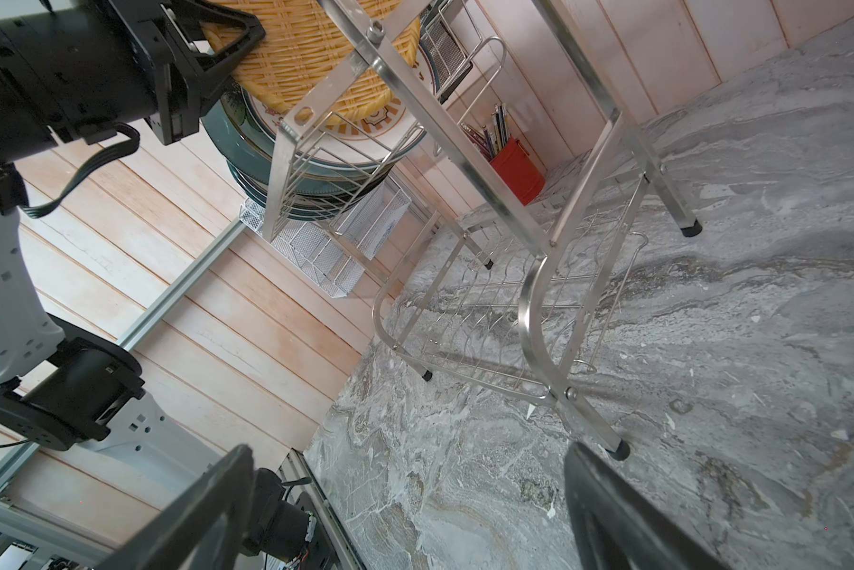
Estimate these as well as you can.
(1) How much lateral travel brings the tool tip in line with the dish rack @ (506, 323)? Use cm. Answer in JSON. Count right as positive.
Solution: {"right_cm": 15.2}
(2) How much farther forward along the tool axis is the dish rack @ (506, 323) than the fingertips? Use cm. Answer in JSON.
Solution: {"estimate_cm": 33.0}
